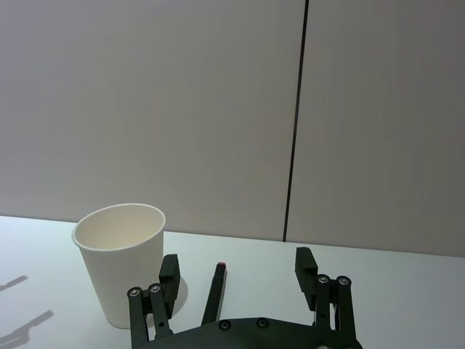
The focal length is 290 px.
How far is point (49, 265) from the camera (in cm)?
40.8
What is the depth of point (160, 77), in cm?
38.9
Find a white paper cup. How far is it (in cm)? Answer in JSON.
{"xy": [118, 239], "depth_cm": 33.5}
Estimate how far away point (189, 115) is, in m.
0.40
